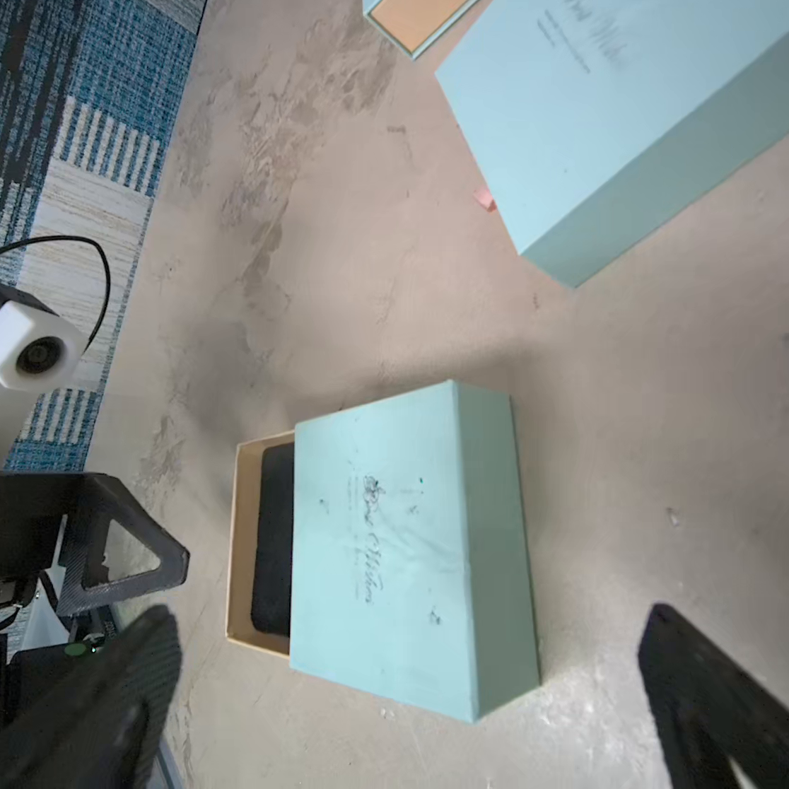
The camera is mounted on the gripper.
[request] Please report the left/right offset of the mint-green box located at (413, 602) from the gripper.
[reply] Approximately 0.1 cm to the right.
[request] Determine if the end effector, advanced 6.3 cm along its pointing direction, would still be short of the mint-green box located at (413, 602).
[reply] No.
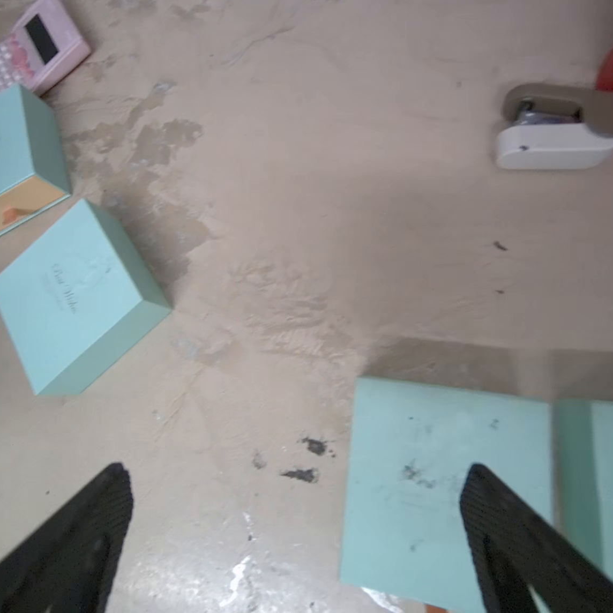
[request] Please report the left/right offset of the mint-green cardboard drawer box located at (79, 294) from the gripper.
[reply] Approximately 15.0 cm to the left.
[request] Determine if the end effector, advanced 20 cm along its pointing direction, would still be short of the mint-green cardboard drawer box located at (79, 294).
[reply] No.
